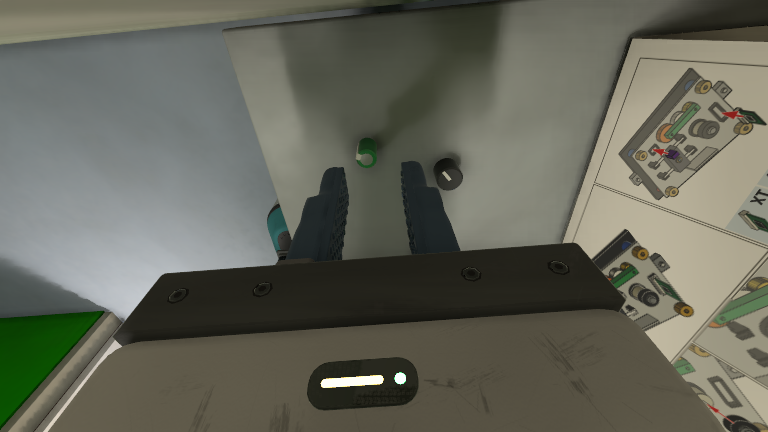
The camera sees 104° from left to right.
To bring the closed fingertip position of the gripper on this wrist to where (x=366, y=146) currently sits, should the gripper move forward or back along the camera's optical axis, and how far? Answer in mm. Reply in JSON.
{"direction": "forward", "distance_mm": 26}

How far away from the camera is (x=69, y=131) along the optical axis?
104.2 cm

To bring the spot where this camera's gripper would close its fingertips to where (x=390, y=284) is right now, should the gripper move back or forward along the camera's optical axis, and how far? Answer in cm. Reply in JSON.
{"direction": "back", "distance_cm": 9.2}

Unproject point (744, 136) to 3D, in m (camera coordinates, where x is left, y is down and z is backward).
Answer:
(-0.174, -0.038, -0.144)

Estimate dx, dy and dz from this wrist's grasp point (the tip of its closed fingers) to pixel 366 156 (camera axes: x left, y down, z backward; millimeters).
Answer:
(6, -18, -25)

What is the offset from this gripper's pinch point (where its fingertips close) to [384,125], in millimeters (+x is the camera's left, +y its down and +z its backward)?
(-6, -41, -35)

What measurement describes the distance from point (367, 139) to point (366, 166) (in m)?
0.021

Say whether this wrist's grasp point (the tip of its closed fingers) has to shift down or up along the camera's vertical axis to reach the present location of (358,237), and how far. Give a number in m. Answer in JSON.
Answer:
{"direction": "down", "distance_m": 0.037}

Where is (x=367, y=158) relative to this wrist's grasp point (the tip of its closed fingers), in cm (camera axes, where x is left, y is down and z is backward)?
(0.5, -1.7, -2.5)

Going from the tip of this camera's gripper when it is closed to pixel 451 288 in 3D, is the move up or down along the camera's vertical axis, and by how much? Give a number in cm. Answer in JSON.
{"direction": "down", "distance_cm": 3.6}

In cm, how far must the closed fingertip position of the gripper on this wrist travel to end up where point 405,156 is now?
5.7

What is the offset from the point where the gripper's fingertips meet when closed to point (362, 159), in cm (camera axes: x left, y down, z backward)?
(0.8, -1.6, -2.6)

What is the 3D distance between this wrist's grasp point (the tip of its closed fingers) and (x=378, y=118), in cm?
5.5

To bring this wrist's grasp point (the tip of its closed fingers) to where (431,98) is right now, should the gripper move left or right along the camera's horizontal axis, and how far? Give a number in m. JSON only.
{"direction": "right", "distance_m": 0.035}

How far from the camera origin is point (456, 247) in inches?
3.87

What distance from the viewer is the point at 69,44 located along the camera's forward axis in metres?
0.894

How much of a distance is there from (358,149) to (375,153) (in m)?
0.012

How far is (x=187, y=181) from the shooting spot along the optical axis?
116.3 cm

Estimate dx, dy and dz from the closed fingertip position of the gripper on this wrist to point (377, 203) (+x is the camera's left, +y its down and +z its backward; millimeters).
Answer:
(0, 10, -70)
